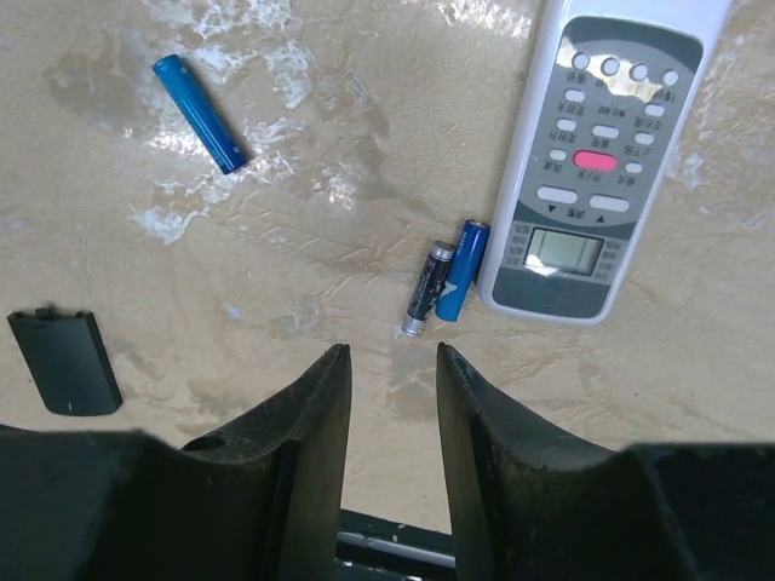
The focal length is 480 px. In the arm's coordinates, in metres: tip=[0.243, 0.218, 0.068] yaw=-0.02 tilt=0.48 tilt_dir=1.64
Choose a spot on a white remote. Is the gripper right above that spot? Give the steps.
White remote: at (618, 69)
Spot straight below the gripper: (401, 284)
Error right in the image ≈ 0.069 m
Error up in the image ≈ 0.082 m
Image right, in the arm's axes = (cos(yaw), sin(yaw)) = (cos(-0.02), sin(-0.02)) = (1.000, -0.020)
Image up, in the arm's axes = (-sin(yaw), cos(yaw)) = (0.020, 1.000)
Move = error right × image right + error up × image up = 0.069 × (1.000, -0.020) + 0.082 × (0.020, 1.000) = (0.071, 0.081) m
New position = tip + move = (0.243, 0.218) + (0.071, 0.081) = (0.314, 0.299) m
Distance to move = √(0.071² + 0.081²) = 0.108 m
Lined up (within 0.02 m)? 0.108 ≥ 0.02, so no
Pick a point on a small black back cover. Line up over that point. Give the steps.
Small black back cover: at (63, 350)
Spot straight below the gripper: (401, 284)
Error right in the image ≈ -0.158 m
Error up in the image ≈ -0.034 m
Image right, in the arm's axes = (cos(yaw), sin(yaw)) = (cos(-0.02), sin(-0.02)) = (1.000, -0.020)
Image up, in the arm's axes = (-sin(yaw), cos(yaw)) = (0.020, 1.000)
Move = error right × image right + error up × image up = -0.158 × (1.000, -0.020) + (-0.034) × (0.020, 1.000) = (-0.159, -0.031) m
New position = tip + move = (0.243, 0.218) + (-0.159, -0.031) = (0.084, 0.187) m
Distance to move = √((-0.159)² + (-0.031)²) = 0.162 m
Lined up already (within 0.02 m)? 0.162 ≥ 0.02, so no
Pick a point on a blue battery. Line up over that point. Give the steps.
Blue battery: at (171, 69)
Spot straight below the gripper: (401, 284)
Error right in the image ≈ -0.079 m
Error up in the image ≈ 0.083 m
Image right, in the arm's axes = (cos(yaw), sin(yaw)) = (cos(-0.02), sin(-0.02)) = (1.000, -0.020)
Image up, in the arm's axes = (-sin(yaw), cos(yaw)) = (0.020, 1.000)
Move = error right × image right + error up × image up = -0.079 × (1.000, -0.020) + 0.083 × (0.020, 1.000) = (-0.077, 0.085) m
New position = tip + move = (0.243, 0.218) + (-0.077, 0.085) = (0.166, 0.303) m
Distance to move = √((-0.077)² + 0.085²) = 0.115 m
Lined up already (within 0.02 m)? 0.115 ≥ 0.02, so no
